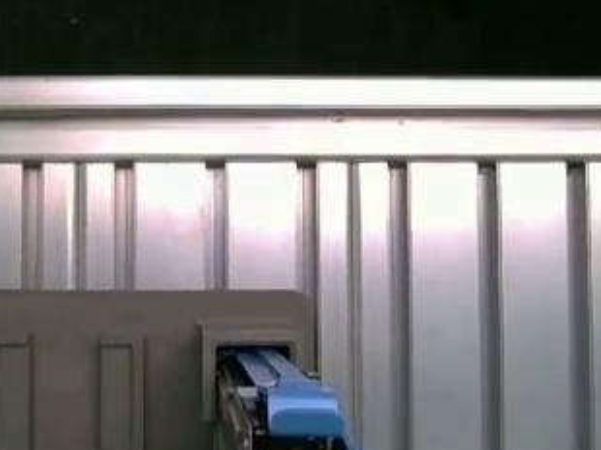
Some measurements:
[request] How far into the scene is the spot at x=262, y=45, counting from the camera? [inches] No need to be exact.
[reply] Approx. 45 inches
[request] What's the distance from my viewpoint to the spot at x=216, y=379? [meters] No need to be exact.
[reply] Approx. 0.28 meters
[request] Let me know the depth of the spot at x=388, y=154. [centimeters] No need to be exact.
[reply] Approx. 34 centimeters
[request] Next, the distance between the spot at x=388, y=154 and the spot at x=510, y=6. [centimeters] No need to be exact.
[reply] Approx. 95 centimeters
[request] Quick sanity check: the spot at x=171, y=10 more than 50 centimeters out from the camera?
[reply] Yes
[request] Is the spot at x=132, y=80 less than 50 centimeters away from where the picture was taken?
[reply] Yes
